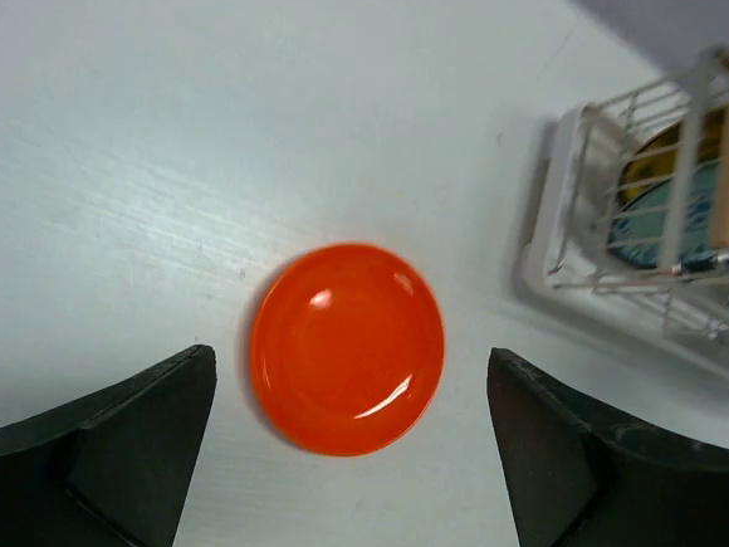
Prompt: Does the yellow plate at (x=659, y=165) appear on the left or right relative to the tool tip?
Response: Pretty sure it's right.

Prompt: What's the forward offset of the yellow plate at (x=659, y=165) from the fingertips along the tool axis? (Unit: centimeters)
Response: 25.0 centimeters along the approach axis.

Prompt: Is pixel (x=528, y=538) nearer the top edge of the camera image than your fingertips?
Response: No.

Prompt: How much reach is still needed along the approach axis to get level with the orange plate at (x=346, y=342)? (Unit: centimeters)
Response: 12.2 centimeters ahead.

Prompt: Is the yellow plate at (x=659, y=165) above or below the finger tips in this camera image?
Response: The yellow plate at (x=659, y=165) appears above the finger tips in the camera image.

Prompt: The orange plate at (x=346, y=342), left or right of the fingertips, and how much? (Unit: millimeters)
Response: Looks like 10 millimeters to the left.

